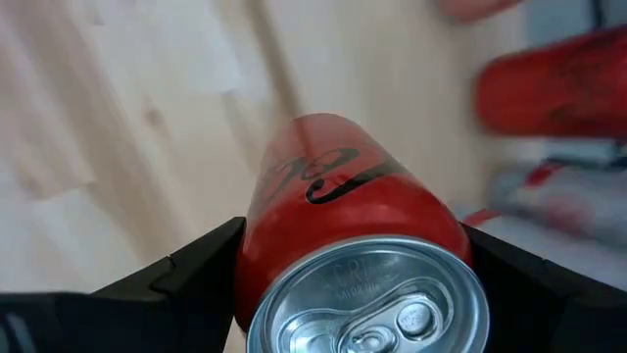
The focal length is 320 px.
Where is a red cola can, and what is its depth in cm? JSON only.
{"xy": [358, 282], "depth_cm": 6.9}
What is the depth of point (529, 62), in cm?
20.9
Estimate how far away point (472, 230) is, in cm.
9.3
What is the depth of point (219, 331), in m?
0.084
